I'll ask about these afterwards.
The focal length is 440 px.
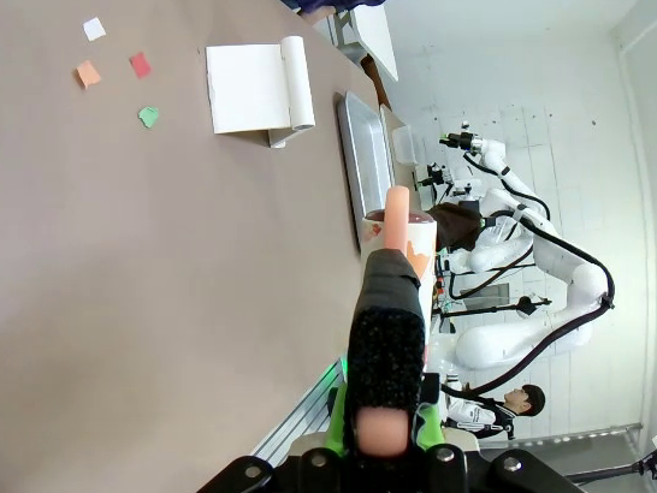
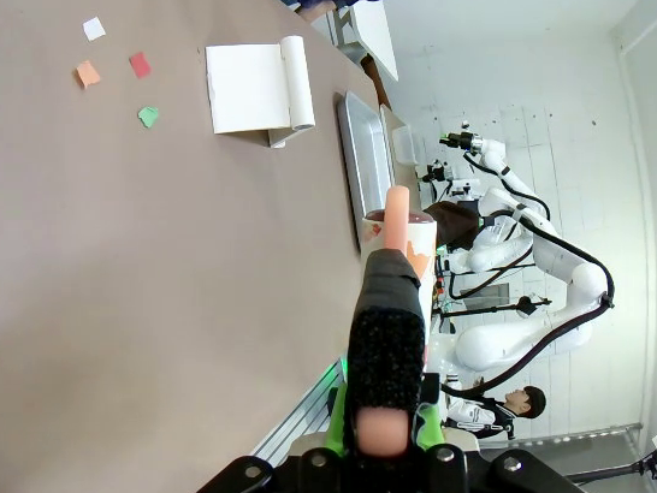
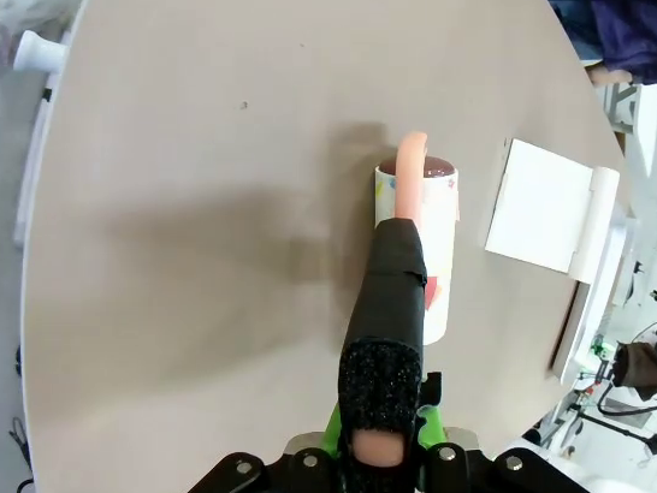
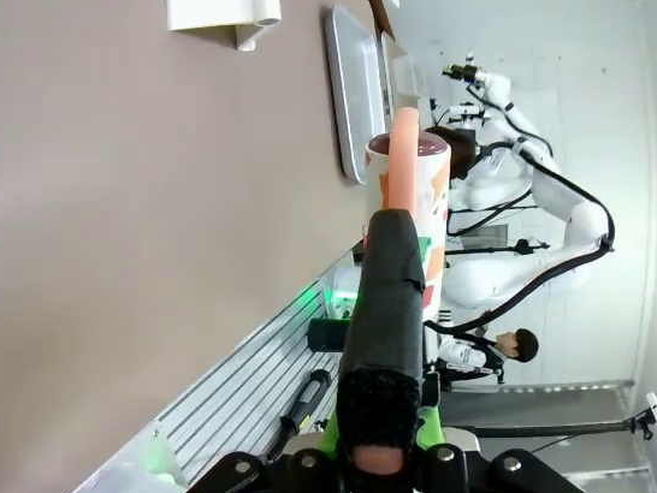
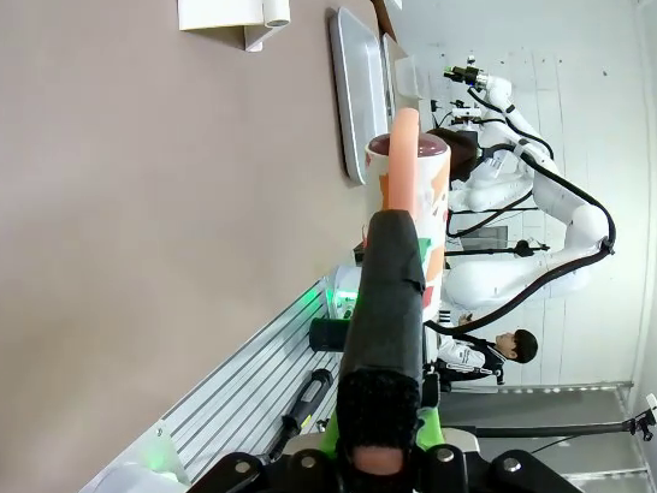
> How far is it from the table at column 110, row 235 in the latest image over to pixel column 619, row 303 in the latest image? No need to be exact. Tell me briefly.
About 4.3 metres, straight-line.
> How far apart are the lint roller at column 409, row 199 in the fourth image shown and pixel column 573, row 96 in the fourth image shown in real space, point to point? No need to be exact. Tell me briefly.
3.9 metres
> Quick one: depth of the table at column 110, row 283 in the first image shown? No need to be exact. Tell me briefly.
Close to 0.3 metres.
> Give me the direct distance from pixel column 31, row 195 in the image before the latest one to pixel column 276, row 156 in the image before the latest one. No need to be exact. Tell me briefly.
Around 0.4 metres.
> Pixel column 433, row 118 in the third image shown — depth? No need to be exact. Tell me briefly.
0.3 metres or so.
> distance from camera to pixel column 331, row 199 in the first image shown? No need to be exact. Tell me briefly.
0.8 metres, roughly.
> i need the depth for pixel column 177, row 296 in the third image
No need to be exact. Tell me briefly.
Pixel column 177, row 296 in the third image sits about 0.2 metres away.
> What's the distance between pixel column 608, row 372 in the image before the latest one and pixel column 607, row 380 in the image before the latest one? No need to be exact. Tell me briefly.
My estimate is 0.1 metres.
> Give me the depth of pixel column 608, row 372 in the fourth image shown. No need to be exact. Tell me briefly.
I'd say 3.6 metres.
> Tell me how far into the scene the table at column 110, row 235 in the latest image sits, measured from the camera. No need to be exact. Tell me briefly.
It's 0.3 metres away.
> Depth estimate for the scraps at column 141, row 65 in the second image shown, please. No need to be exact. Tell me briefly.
Around 0.3 metres.
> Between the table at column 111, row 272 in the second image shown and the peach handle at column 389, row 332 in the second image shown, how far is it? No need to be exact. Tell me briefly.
About 0.3 metres apart.
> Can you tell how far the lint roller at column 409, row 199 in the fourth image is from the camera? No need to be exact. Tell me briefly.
Maybe 0.2 metres.
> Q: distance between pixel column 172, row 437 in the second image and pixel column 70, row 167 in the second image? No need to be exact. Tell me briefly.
roughly 0.2 metres
